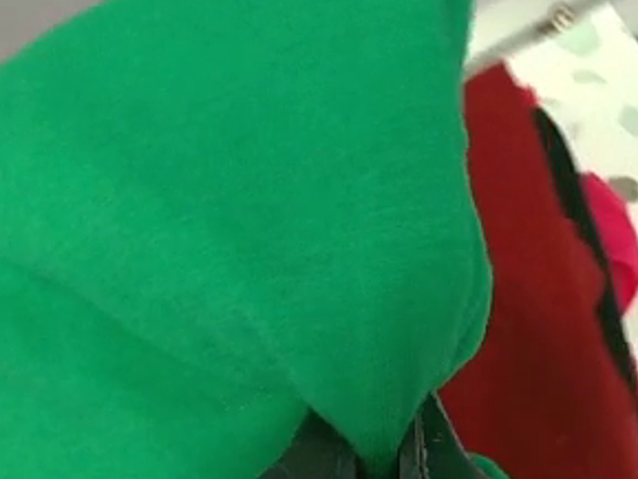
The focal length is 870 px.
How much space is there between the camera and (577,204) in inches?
11.20

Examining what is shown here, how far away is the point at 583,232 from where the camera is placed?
27.6 centimetres

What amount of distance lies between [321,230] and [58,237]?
4.6 cm

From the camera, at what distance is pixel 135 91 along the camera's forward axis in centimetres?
14.0

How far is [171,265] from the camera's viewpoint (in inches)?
5.38

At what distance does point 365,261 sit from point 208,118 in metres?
0.03

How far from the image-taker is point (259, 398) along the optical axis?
5.42 inches

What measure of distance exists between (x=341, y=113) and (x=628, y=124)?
0.29 meters

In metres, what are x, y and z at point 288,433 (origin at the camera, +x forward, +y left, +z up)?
(0.135, 0.005, -0.031)

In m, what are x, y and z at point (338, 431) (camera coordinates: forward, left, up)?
(0.114, -0.003, -0.025)

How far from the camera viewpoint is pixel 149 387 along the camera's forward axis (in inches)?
5.79

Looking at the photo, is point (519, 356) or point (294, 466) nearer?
point (294, 466)

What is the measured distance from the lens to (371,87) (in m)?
0.13

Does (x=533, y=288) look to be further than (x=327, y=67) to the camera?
Yes

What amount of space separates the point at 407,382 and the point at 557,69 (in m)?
0.30

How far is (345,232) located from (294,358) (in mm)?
19

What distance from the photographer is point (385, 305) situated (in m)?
0.12

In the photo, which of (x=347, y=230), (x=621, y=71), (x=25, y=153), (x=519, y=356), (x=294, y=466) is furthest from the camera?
(x=621, y=71)

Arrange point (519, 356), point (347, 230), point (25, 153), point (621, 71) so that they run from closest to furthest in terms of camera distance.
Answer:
1. point (347, 230)
2. point (25, 153)
3. point (519, 356)
4. point (621, 71)

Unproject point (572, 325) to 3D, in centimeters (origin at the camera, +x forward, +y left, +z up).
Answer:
(26.1, -7.8, -2.6)

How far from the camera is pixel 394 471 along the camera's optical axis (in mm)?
107

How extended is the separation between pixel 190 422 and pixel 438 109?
6.5 centimetres

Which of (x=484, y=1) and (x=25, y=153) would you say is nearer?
(x=25, y=153)
